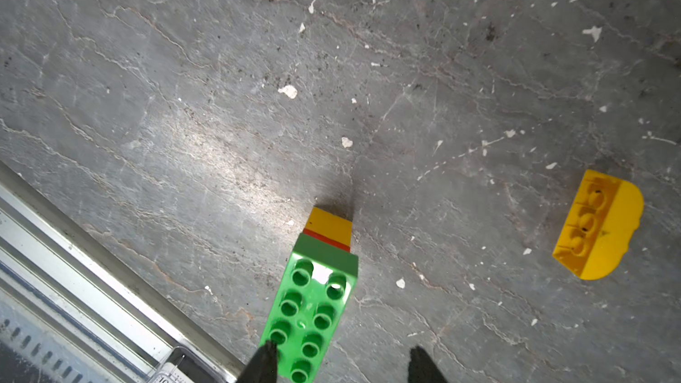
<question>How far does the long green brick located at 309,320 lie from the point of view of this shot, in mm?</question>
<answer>144 mm</answer>
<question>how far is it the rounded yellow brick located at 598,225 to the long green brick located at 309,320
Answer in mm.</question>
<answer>192 mm</answer>
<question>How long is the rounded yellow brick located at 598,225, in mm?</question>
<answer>64 mm</answer>
